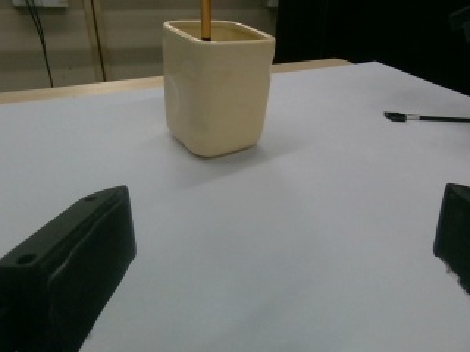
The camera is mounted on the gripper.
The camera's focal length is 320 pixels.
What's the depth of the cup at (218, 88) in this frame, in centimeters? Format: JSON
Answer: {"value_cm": 26.5}
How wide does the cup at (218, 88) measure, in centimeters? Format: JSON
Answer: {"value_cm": 9.8}
